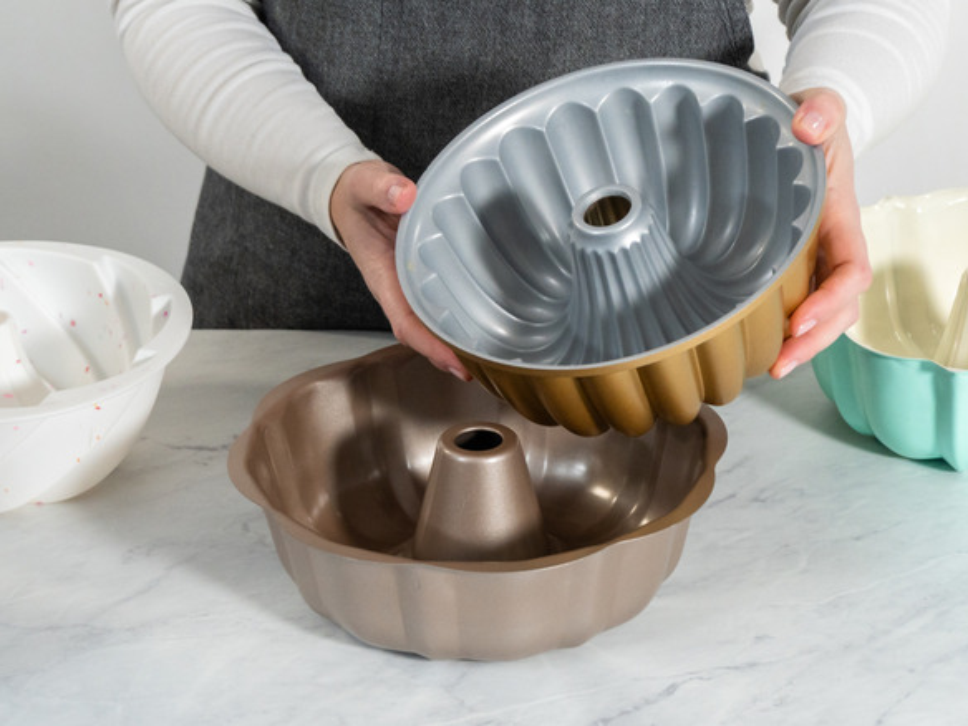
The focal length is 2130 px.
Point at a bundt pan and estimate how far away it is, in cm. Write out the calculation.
Location: (463, 511)
Edges: (229, 471), (682, 541)
Span in the image = √((682 - 229)² + (541 - 471)²) = 458 px
Physical span ≈ 24.5 cm
Distance from the camera = focal length × physical span / span in the image = 2130 × 24.5 / 458 = 113.9 cm
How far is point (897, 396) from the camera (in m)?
1.22
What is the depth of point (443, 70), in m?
1.42
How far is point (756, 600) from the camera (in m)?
1.14
